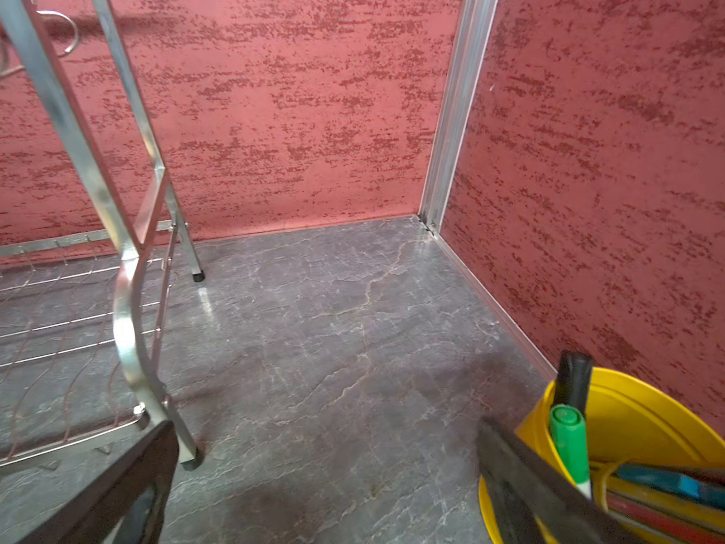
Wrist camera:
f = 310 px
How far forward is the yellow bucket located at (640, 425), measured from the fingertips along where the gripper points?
Looks like 63 millimeters.

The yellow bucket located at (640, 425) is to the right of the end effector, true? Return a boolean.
true

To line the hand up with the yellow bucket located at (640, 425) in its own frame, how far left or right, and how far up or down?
Go 199 millimeters right and 81 millimeters down.

